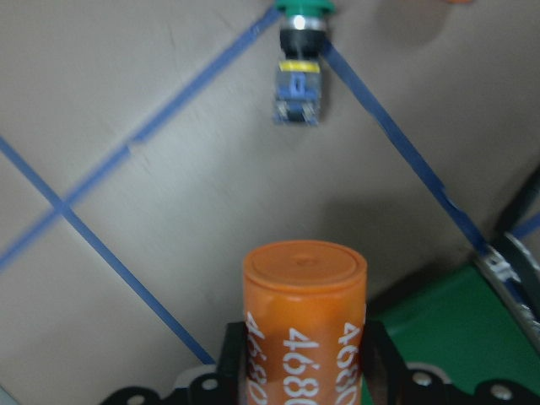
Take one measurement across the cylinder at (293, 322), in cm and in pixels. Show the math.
Real span ≈ 4.3 cm
Edges: (245, 322), (364, 322)
Span in pixels = 364 - 245 = 119 px
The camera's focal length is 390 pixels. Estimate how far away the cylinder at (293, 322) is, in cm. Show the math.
Depth = focal length * real span / span in pixels = 390 * 4.3 / 119 = 14.1 cm
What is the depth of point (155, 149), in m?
0.301
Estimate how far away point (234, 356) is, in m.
0.126
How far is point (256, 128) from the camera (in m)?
0.290
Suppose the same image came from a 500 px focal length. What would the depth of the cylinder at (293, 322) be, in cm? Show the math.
Depth = focal length * real span / span in pixels = 500 * 4.3 / 119 = 18.1 cm
